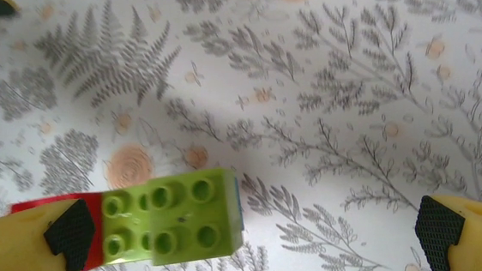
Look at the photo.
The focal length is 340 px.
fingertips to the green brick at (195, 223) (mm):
39
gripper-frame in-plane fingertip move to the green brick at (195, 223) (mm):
left 21, then down 26
